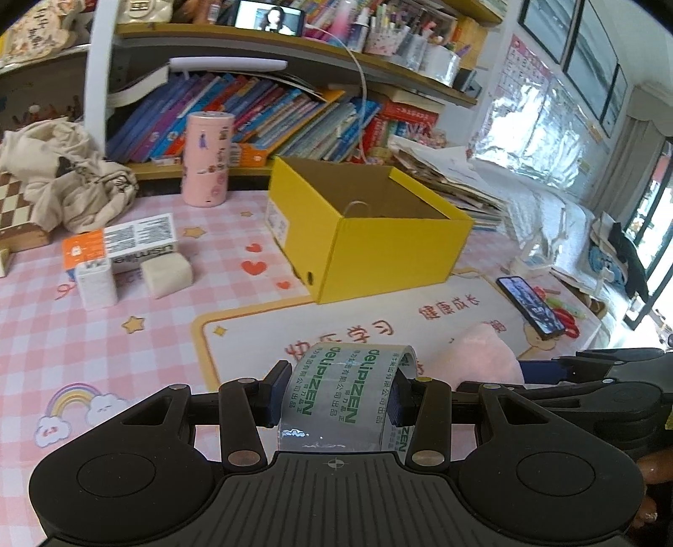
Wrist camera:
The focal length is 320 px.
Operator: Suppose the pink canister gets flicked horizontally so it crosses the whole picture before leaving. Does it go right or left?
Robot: right
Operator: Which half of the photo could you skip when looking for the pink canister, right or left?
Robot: right
